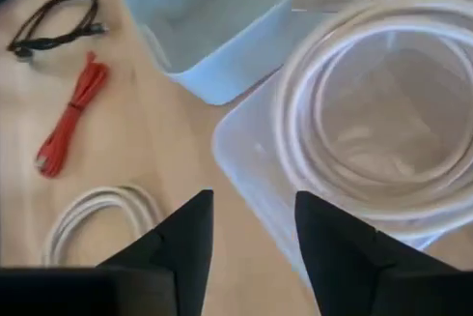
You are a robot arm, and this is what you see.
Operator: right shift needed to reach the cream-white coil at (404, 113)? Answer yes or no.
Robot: Yes
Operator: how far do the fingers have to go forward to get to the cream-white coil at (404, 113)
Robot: 15.4 cm
